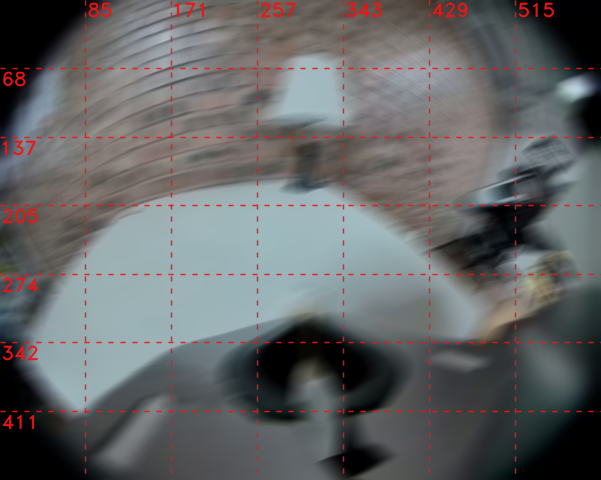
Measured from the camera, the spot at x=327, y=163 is 514 mm away.
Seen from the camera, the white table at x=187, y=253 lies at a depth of 172 mm.
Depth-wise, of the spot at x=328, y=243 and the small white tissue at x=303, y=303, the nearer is the small white tissue at x=303, y=303.
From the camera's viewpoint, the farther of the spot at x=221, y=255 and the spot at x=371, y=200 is the spot at x=371, y=200.
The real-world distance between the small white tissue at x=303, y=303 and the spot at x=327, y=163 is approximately 554 mm.
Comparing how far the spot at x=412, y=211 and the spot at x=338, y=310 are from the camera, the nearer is the spot at x=338, y=310.
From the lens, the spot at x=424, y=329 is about 105 mm away.
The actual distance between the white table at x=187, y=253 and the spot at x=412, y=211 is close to 1184 mm.
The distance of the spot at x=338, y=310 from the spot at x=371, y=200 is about 714 mm.
